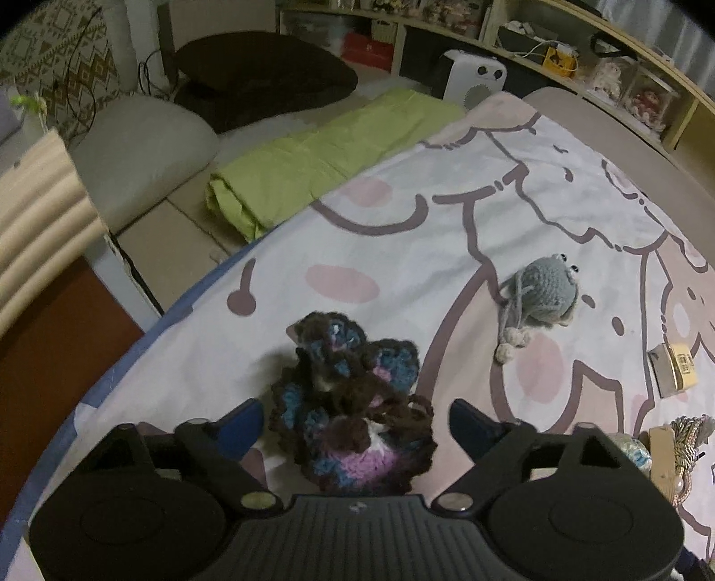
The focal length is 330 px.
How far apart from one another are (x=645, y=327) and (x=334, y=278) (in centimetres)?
34.3

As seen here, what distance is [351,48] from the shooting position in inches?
41.93

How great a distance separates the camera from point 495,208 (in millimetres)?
305

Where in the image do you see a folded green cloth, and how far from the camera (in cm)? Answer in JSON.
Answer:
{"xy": [313, 156], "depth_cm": 54.4}

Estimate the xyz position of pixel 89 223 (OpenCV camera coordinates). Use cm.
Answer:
(-10.4, -4.0, 9.4)

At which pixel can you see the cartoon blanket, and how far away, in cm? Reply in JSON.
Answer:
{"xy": [403, 232], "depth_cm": 25.7}

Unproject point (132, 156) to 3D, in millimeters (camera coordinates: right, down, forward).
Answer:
(-480, -365, 521)

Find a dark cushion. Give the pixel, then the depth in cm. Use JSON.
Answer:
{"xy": [263, 80], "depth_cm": 68.7}

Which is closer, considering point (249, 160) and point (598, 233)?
point (598, 233)

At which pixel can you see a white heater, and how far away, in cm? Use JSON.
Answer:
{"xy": [474, 80], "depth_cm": 76.3}

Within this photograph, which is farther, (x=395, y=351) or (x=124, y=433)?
(x=395, y=351)

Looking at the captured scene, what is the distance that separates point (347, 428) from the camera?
0.395 ft

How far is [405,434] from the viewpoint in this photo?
0.126 m

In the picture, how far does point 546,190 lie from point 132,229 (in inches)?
28.85

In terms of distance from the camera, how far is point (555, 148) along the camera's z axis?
0.409 m

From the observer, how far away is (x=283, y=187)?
496 millimetres

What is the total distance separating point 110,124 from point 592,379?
1.116 m

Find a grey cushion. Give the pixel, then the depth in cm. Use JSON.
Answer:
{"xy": [143, 147], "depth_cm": 53.5}

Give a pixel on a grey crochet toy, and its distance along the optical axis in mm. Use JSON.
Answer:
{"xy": [548, 289], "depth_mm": 220}

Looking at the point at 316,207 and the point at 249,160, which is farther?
the point at 249,160

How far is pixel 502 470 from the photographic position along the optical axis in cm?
7.0

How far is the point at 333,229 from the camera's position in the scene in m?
0.241

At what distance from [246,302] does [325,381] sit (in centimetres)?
9.4
